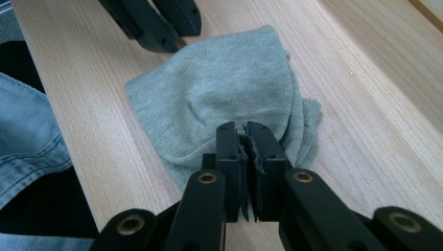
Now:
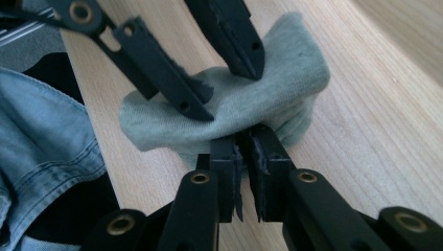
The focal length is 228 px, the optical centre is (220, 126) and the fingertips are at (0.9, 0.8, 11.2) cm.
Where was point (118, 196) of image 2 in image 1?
[86, 192]
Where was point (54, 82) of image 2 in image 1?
[14, 72]
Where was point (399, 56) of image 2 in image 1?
[356, 51]
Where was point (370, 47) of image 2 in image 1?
[330, 42]
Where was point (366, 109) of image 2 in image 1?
[325, 101]
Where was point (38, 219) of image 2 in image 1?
[1, 212]
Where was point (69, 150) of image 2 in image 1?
[34, 142]
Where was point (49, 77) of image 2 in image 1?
[8, 67]
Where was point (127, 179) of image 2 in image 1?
[95, 174]
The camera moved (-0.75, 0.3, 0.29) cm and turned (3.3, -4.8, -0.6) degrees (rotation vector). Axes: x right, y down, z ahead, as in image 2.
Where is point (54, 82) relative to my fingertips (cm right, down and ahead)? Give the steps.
In image 1: (14, 72)
Lens distortion: small
With the camera's turn undone = (14, 72) rotated by (-3.3, 4.8, 0.6) degrees = (49, 87)
Parallax in x = 49 - 54 = -5 px, too small to triangulate
Estimated depth ~ 22.4 cm
Right of the camera ~ -16.5 cm
Down from the camera ~ -4.4 cm
From the fingertips = (right, down, depth) - fingertips = (-16.5, -4.4, 22.4) - (0.9, 0.8, 11.2) = (-17.4, -5.2, 11.2) cm
Between the fingers? no
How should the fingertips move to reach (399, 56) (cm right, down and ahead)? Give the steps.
In image 1: (356, 51)
Lens distortion: small
With the camera's turn undone = (356, 51) rotated by (-3.3, 4.8, 0.6) degrees = (381, 63)
Parallax in x = 381 - 399 = -18 px
Pixels from centre = 381 - 220 = 161 px
Depth = (focal length * move right - pixels from centre * move ahead) / parallax = (228 * (-0.75) - 161 * 0.29) / (-18) = (-171 - 46.69) / (-18) = -217.69 / (-18) = 12.1 cm
Right of the camera = (x - centre x) * depth / focal length = (399 - 220) * 12.1 / 228 = 9.5 cm
Down from the camera = (y - centre y) * depth / focal length = (56 - 126) * 12.1 / 228 = -3.7 cm
From the fingertips = (right, down, depth) - fingertips = (9.5, -3.7, 12.1) - (0.9, 0.8, 11.2) = (8.6, -4.5, 0.9) cm
Between the fingers? no
